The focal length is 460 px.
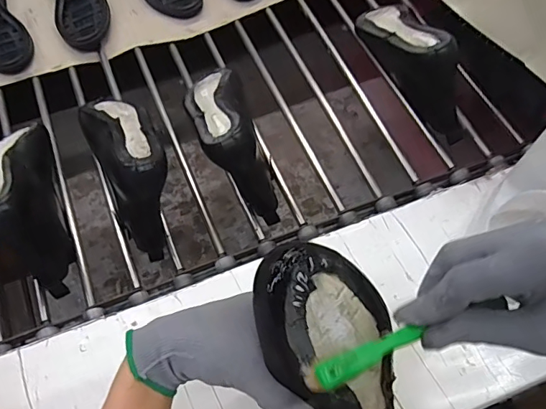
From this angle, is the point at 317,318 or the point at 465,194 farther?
the point at 465,194

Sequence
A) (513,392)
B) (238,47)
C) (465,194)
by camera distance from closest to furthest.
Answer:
(513,392) < (465,194) < (238,47)

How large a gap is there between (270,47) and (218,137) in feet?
0.981

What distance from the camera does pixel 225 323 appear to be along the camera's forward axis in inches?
11.54

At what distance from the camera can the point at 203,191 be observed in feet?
2.667

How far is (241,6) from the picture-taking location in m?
0.823

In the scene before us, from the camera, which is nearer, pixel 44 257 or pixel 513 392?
pixel 513 392

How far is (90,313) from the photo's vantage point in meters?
0.522

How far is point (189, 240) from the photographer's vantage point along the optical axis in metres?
0.764

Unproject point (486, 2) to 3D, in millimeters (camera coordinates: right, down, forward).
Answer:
(280, -265, 668)

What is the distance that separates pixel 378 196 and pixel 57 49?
1.871 ft

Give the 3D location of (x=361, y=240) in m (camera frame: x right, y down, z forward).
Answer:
(0.101, 0.045, 0.549)

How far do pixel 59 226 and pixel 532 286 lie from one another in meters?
0.521

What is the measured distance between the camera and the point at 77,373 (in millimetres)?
451

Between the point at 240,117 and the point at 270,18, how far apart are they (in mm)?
329

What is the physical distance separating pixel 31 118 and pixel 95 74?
12.3 cm

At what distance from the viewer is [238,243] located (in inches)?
29.81

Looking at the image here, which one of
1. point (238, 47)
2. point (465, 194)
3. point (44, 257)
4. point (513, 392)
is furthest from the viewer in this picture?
point (238, 47)

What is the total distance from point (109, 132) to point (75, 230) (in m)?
0.138

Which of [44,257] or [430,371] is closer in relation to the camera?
[430,371]

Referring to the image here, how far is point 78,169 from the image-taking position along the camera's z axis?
85.2 centimetres

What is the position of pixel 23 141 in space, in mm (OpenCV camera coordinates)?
(-321, -78, 576)

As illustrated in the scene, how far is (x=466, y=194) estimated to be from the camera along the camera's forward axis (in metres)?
0.589
